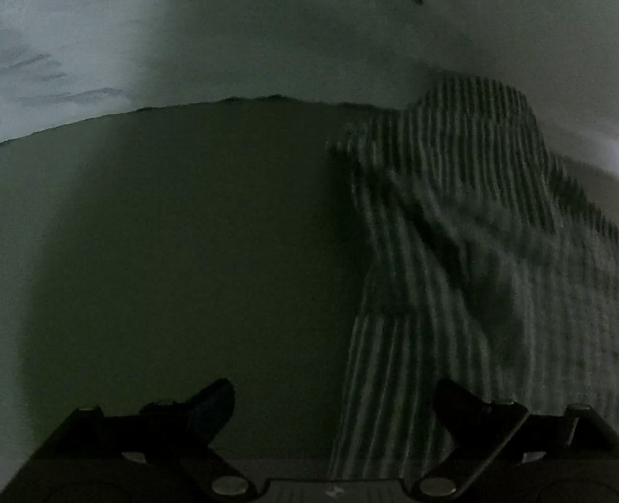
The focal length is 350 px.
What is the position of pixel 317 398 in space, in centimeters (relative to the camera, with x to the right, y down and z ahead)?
(0.4, 8.5, 19.0)

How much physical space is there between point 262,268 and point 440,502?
0.20 m

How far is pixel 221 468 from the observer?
6.0 centimetres

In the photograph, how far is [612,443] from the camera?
0.05 metres

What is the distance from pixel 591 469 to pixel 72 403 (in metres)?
0.25

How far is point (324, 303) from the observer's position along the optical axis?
0.732ft

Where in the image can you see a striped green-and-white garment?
(484, 251)

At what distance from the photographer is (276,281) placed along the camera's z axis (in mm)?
229

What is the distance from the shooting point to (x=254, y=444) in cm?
17.2

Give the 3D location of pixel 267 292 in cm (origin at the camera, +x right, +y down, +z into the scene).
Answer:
(-2.8, 2.6, 22.4)

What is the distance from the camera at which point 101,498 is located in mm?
44

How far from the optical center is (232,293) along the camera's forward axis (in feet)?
0.72

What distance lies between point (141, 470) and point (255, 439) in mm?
132

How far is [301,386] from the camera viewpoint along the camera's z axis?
0.19m

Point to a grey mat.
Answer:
[169,251]

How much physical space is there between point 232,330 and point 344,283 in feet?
0.26
